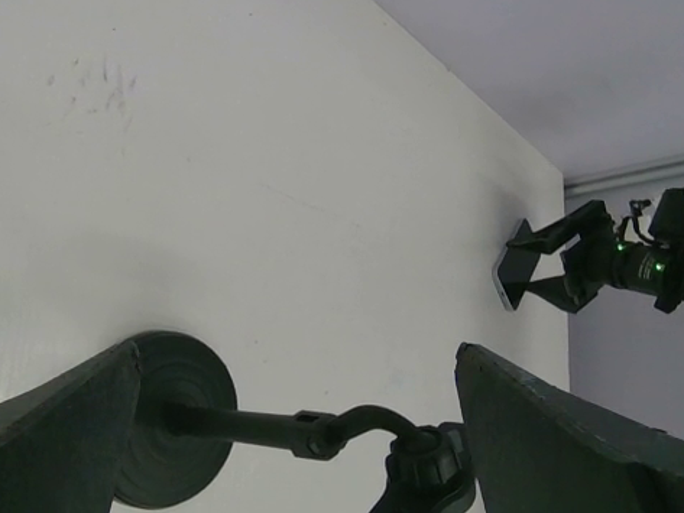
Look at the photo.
The distance of the surface at x=168, y=249 from the surface at x=220, y=195 is about 64 millimetres.
The distance of the surface at x=287, y=139 from the surface at x=271, y=470 is about 272 millimetres.
The distance of the surface at x=490, y=398 from the surface at x=492, y=299 is about 649 millimetres.
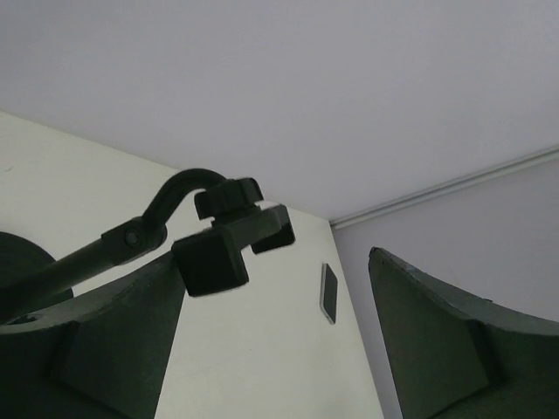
The distance of the surface at x=404, y=18 from the surface at x=95, y=165 is about 327 millimetres.
The distance of the surface at x=527, y=19 from the surface at x=12, y=265 is about 513 millimetres.
The distance of the surface at x=114, y=353 from the surface at x=530, y=102 is about 680 millimetres.
